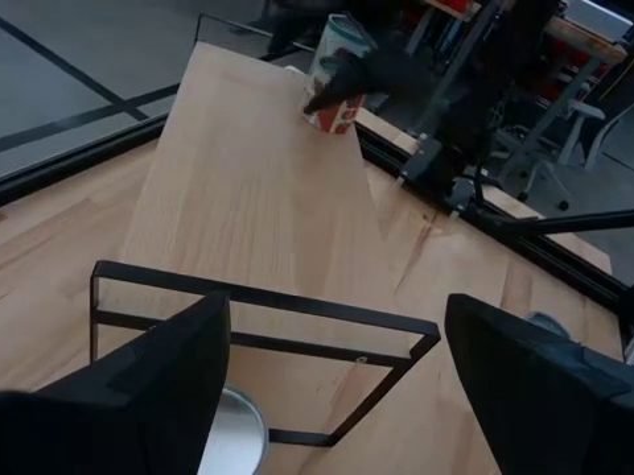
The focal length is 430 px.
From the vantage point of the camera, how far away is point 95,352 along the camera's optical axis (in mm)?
254

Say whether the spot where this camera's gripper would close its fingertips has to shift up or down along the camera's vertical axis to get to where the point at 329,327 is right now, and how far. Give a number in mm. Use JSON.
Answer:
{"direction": "down", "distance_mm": 39}

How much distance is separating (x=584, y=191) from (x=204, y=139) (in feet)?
11.06

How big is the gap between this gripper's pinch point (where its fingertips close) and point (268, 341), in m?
0.16

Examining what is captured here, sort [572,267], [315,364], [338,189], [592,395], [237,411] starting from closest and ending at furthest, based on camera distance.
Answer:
[592,395] → [237,411] → [338,189] → [315,364] → [572,267]

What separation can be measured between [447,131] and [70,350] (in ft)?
1.91

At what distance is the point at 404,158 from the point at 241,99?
0.41 meters

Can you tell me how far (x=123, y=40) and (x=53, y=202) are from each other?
256.9 centimetres

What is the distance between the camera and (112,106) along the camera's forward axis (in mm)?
2066

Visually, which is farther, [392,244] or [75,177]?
[392,244]

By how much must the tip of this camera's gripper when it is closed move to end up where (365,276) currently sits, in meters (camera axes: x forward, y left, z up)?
(0.221, -0.029, -0.010)

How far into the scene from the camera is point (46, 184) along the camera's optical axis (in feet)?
1.52

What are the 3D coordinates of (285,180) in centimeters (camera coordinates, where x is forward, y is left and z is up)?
(38.2, 2.8, 5.1)

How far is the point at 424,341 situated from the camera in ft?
0.89

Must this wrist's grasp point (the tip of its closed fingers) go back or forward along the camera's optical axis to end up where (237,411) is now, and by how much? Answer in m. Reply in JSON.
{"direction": "forward", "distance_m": 0.164}

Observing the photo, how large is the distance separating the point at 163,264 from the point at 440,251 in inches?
18.67

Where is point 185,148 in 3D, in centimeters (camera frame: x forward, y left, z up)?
(36.2, 11.2, 7.6)

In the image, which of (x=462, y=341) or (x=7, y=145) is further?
(x=7, y=145)

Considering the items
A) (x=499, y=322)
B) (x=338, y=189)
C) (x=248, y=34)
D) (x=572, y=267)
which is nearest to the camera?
(x=499, y=322)

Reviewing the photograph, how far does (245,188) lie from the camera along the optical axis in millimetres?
354

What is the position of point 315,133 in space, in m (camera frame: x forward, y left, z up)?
(0.460, 0.002, 0.111)

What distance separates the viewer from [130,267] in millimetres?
218

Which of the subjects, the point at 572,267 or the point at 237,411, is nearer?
the point at 237,411

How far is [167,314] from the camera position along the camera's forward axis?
244 mm

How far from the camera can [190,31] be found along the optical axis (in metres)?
3.00

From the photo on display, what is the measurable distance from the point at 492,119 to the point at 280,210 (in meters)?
0.44

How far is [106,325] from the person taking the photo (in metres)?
0.24
